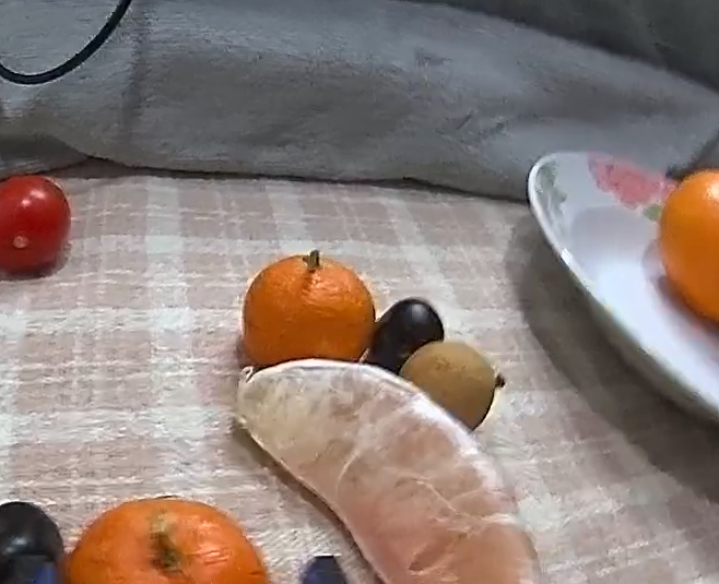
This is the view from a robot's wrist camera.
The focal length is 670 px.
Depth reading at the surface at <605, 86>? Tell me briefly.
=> 0.34 meters.
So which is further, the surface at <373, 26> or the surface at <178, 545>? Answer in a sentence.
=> The surface at <373, 26> is deeper.
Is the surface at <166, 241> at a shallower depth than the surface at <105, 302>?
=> nope
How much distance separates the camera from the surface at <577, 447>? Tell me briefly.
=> 0.21 meters.
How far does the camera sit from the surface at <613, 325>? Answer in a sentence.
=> The camera is 0.21 meters from the surface at <613, 325>.
